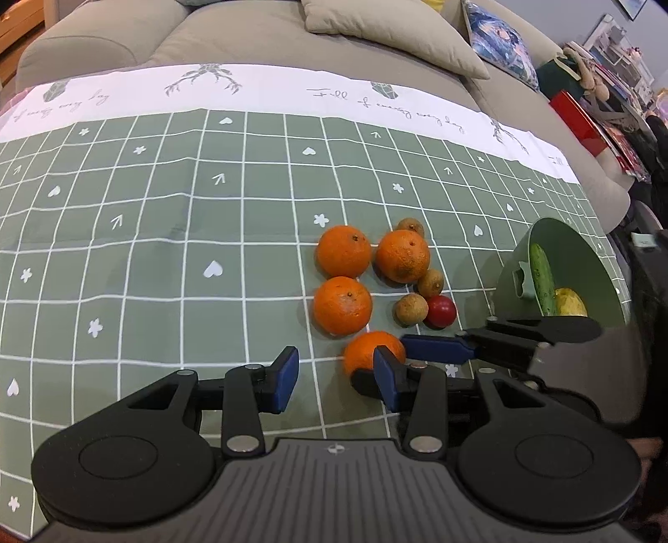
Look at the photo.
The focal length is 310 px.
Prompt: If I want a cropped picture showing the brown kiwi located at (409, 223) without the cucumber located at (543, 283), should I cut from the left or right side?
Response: Right

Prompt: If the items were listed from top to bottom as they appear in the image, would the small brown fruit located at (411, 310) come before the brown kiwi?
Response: No

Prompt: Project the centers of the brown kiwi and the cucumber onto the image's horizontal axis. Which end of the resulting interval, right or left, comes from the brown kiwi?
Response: Left

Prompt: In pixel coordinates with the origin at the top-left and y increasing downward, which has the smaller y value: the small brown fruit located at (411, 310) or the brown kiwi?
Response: The brown kiwi

